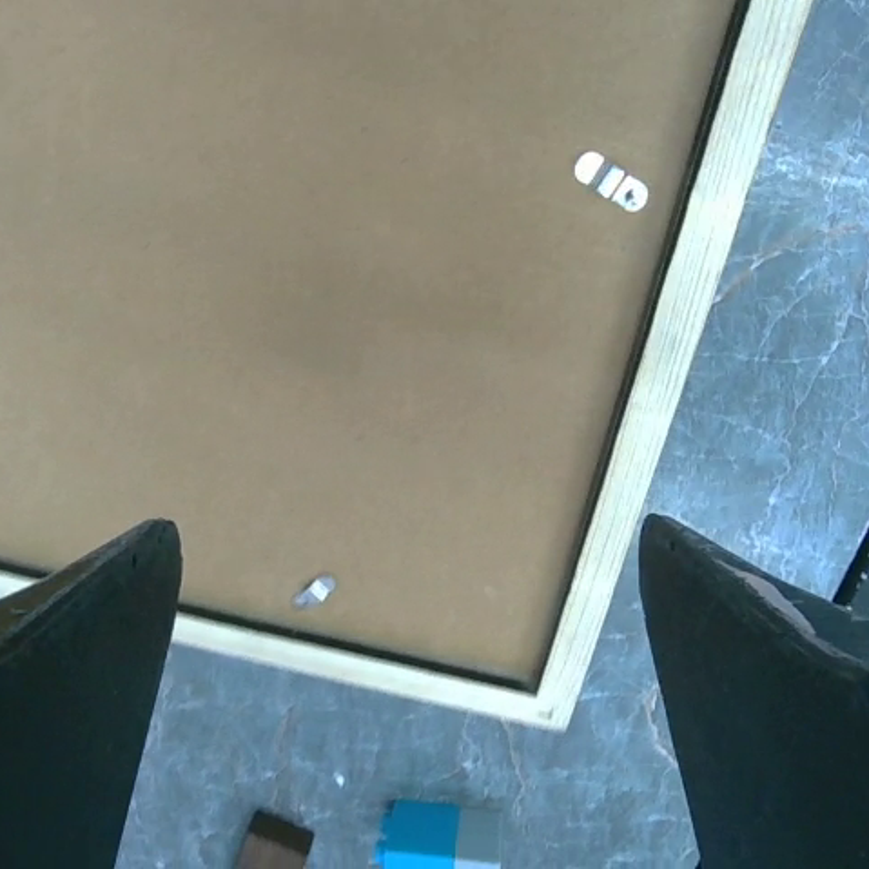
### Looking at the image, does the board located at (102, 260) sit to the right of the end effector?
No.

